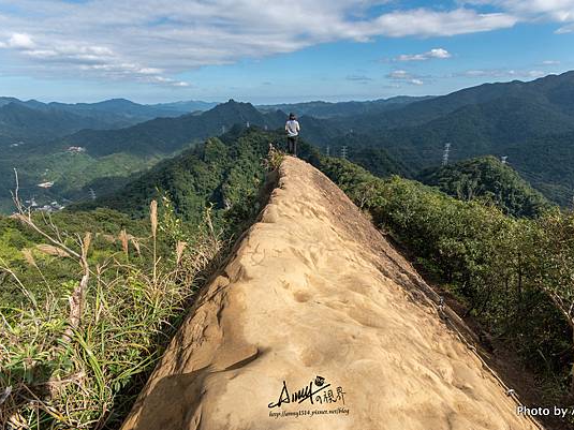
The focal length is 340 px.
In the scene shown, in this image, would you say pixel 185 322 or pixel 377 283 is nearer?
pixel 185 322

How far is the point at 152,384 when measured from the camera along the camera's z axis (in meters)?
3.15

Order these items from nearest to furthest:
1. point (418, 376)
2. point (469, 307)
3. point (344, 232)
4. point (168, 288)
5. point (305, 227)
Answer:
point (418, 376) → point (168, 288) → point (305, 227) → point (344, 232) → point (469, 307)

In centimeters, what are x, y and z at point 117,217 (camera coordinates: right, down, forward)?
(-3060, 43, 6242)

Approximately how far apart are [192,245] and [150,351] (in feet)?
7.99

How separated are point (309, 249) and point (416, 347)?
6.69 feet

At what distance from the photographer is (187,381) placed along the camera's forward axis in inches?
118

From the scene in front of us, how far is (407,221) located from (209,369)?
52.6ft

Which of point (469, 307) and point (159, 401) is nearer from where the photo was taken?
point (159, 401)

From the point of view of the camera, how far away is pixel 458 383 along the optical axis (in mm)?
4278

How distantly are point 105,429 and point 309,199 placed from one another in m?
6.49

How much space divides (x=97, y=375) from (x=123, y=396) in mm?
437

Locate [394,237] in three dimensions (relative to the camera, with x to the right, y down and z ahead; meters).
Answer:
(5.80, 1.23, 18.11)

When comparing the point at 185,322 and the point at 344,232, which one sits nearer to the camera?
the point at 185,322

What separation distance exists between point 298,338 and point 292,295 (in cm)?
87

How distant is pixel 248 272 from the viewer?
4.09 metres

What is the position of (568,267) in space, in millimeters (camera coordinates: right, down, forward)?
(5290, 993, 6202)

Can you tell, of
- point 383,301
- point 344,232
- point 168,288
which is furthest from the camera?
point 344,232

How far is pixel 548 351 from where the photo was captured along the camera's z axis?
864 cm

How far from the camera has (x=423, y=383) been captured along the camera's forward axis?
3.41 metres

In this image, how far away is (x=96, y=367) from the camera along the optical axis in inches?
115

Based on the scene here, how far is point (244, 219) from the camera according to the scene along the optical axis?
37.1 ft

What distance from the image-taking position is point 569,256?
6.44m
